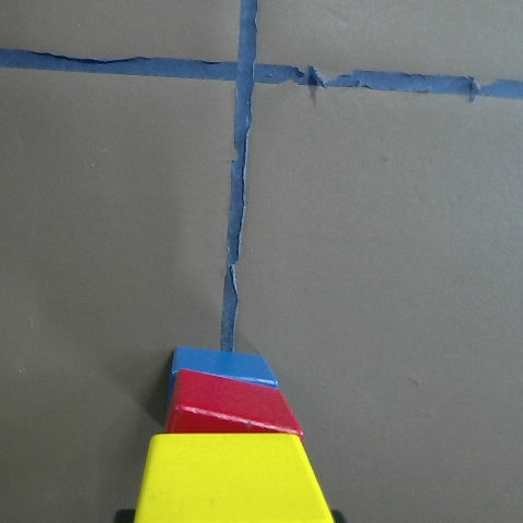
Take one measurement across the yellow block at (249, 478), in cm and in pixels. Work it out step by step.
Physical size ≈ 5.0 cm
Edges: (144, 478), (315, 478)
Apparent size = 315 - 144 = 171 px
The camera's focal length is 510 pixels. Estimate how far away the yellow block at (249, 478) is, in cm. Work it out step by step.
Distance = focal length * physical size / apparent size = 510 * 5.0 / 171 = 14.9 cm
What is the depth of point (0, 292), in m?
0.280
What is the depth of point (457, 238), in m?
0.282
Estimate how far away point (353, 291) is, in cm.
28.3
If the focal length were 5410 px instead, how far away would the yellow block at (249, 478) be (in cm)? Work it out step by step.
Distance = focal length * physical size / apparent size = 5410 * 5.0 / 171 = 158.2 cm
